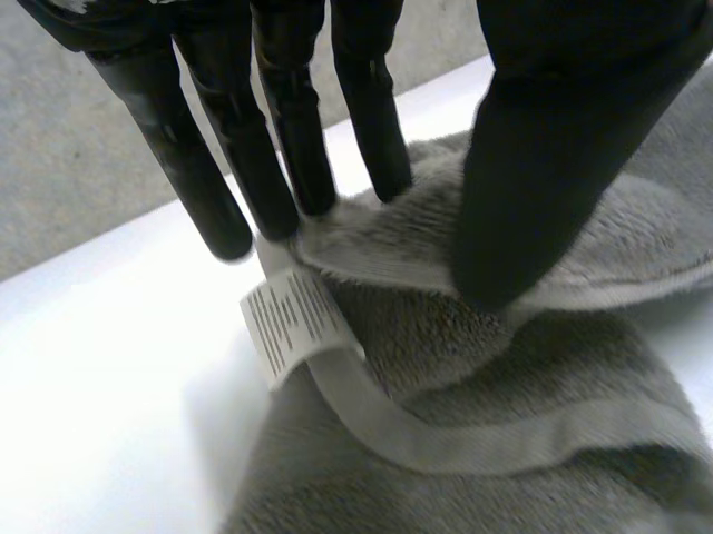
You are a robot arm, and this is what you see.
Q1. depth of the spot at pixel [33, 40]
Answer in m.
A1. 0.486 m.

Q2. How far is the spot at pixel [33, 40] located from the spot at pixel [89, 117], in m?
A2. 0.090 m.

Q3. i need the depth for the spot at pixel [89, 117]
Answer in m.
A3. 0.535 m.

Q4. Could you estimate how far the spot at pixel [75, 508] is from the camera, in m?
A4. 0.230 m.

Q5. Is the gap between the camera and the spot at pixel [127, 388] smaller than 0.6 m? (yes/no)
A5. Yes.

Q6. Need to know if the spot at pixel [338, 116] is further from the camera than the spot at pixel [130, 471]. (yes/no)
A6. Yes.

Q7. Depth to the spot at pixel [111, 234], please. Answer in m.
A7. 0.568 m.

